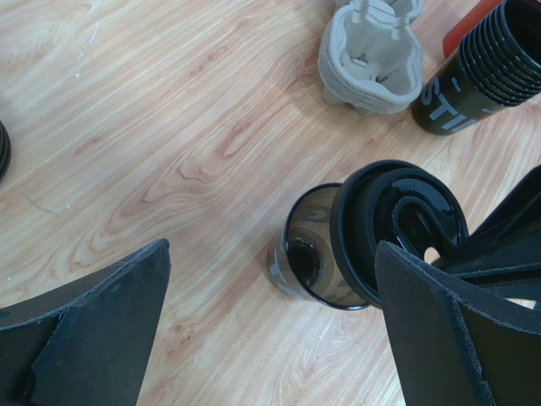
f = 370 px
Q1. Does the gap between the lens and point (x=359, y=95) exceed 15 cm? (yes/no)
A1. Yes.

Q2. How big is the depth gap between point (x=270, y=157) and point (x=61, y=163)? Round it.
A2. 6 cm.

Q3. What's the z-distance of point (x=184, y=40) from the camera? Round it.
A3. 38 cm.

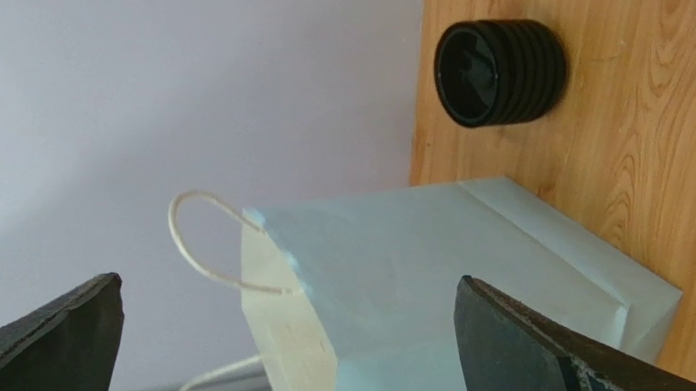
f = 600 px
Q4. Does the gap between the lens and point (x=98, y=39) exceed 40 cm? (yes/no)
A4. Yes.

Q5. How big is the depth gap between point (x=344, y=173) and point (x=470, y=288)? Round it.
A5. 61 cm.

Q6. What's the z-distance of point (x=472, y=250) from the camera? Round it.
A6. 46 cm.

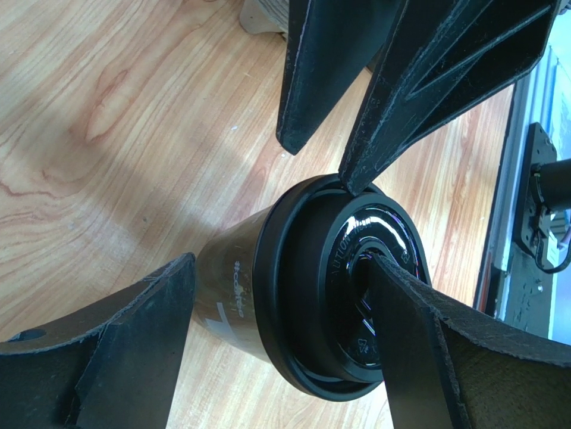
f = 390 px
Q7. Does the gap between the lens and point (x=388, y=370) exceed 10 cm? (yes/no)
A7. Yes.

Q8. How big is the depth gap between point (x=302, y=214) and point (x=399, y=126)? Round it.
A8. 2 cm.

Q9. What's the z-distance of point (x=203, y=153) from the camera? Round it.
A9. 23 cm.

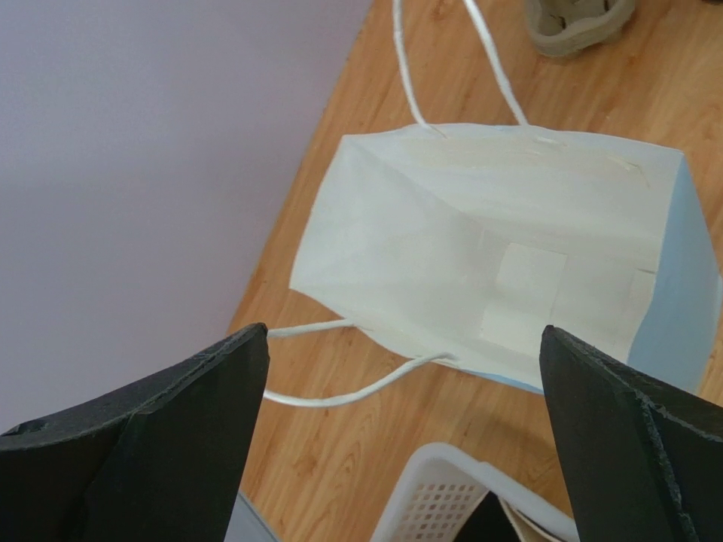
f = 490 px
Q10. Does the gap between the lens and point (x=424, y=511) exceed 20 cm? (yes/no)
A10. Yes.

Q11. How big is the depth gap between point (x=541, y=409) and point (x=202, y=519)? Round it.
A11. 36 cm.

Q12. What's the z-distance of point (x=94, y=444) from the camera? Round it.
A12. 7 cm.

